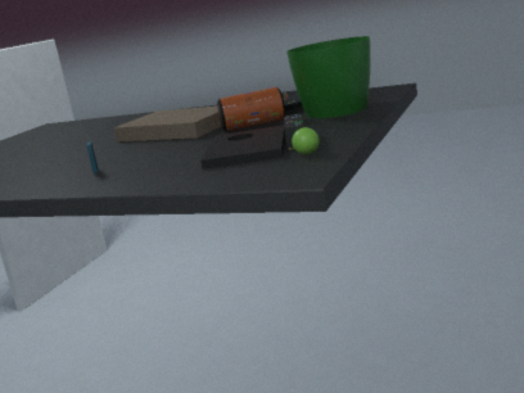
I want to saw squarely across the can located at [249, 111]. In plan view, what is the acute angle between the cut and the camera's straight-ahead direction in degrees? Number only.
11

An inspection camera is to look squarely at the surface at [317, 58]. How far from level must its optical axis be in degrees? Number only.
4

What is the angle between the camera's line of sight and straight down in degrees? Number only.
73

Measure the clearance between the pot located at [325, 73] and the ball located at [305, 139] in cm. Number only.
22

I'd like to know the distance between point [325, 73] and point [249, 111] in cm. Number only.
16

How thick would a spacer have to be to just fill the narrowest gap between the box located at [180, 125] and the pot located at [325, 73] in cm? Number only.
15

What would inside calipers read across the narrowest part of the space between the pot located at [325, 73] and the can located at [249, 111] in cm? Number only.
3

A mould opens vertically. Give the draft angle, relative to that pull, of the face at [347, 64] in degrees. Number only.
7

